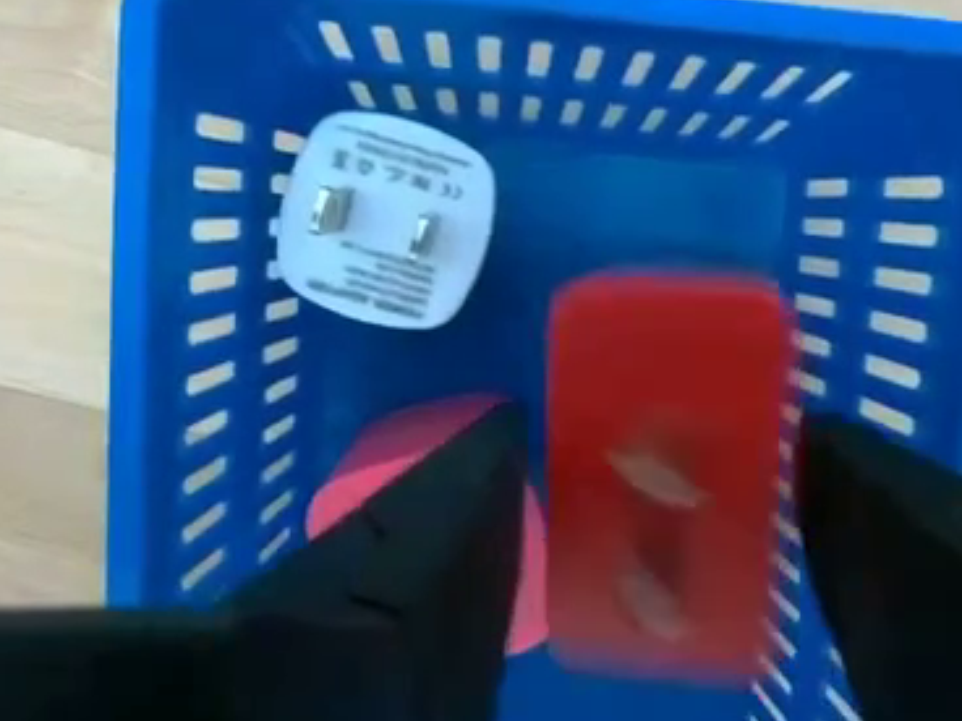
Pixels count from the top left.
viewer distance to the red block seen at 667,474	10.4 cm.
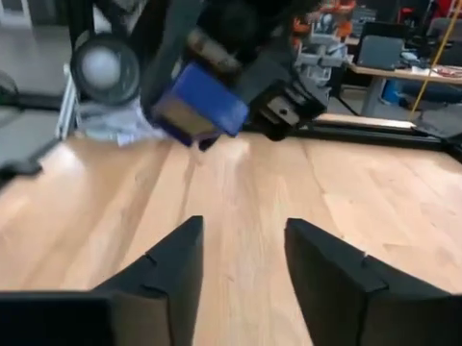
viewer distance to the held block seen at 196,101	13.8 cm.
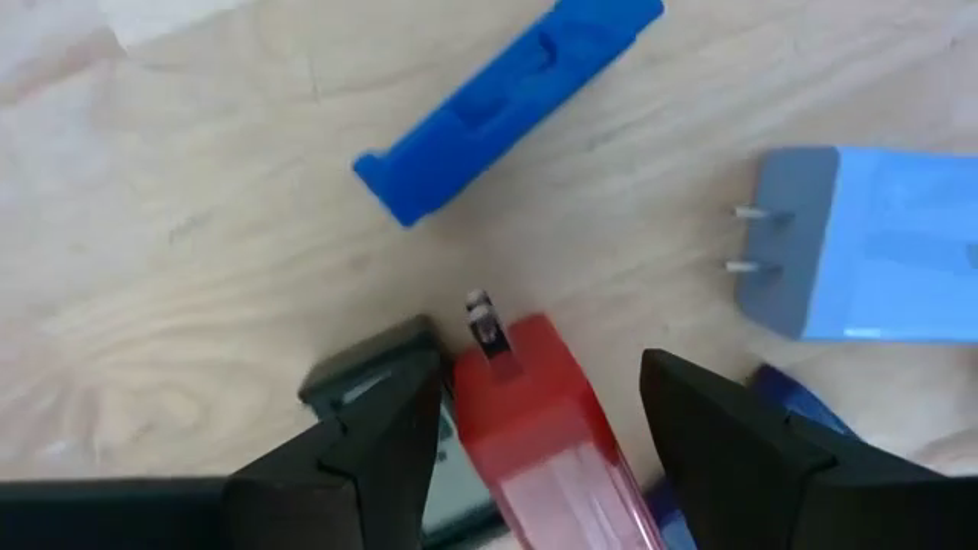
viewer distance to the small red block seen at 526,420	8.7 cm.
